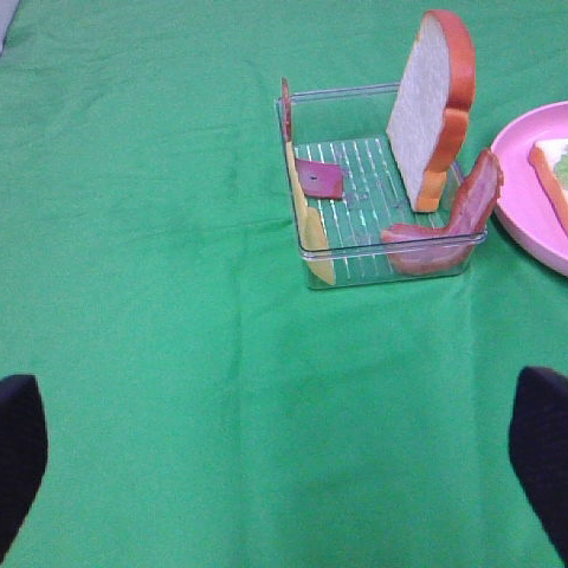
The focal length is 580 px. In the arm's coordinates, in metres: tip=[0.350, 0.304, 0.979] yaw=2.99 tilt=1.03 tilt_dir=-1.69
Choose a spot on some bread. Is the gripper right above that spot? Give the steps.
Bread: pixel (433, 107)
Going straight down, the gripper lands: below the image
Gap right in the image ~ 0.111 m
Gap up in the image ~ 0.305 m
Image right, in the arm's axes = (cos(yaw), sin(yaw)) = (cos(2.99), sin(2.99)) = (-0.989, 0.151)
Image up, in the arm's axes = (-sin(yaw), cos(yaw)) = (-0.151, -0.989)
Move = gap right * image right + gap up * image up = 0.111 * (-0.989, 0.151) + 0.305 * (-0.151, -0.989) = (-0.156, -0.285) m
Goal = tip + move = (0.350, 0.304) + (-0.156, -0.285) = (0.194, 0.019) m
Length of the move = sqrt((-0.156)**2 + (-0.285)**2) = 0.325 m
Lined up (within 0.02 m)? 0.325 >= 0.02, so no
